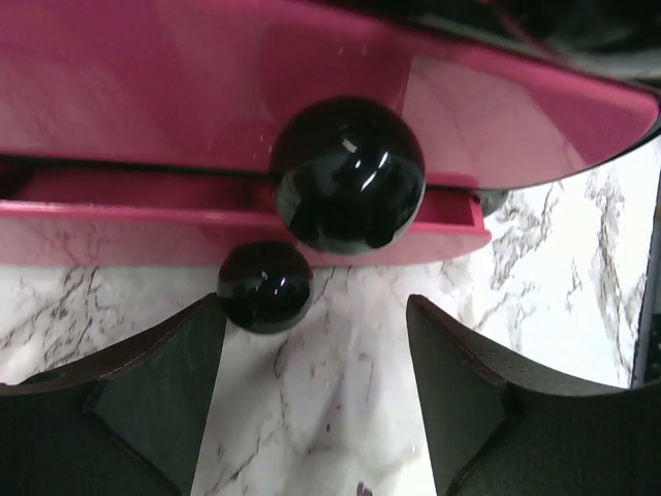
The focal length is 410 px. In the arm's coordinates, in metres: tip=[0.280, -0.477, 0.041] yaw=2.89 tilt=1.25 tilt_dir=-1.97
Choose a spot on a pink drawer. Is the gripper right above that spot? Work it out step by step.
Pink drawer: pixel (135, 84)
Going straight down, the gripper lands at: (296, 314)
Gap right in the image ≈ -0.061 m
Gap up in the image ≈ 0.013 m
Image right, in the arm's axes = (cos(yaw), sin(yaw)) = (cos(2.89), sin(2.89)) = (-0.969, 0.249)
Image up, in the arm's axes = (-sin(yaw), cos(yaw)) = (-0.249, -0.969)
Move = gap right · image right + gap up · image up = -0.061 · (-0.969, 0.249) + 0.013 · (-0.249, -0.969) = (0.056, -0.028) m
Goal = tip + move = (0.280, -0.477) + (0.056, -0.028) = (0.336, -0.505) m
Length of the move = √(0.056² + (-0.028)²) = 0.063 m
Lined up (within 0.02 m)? 0.063 ≥ 0.02, so no
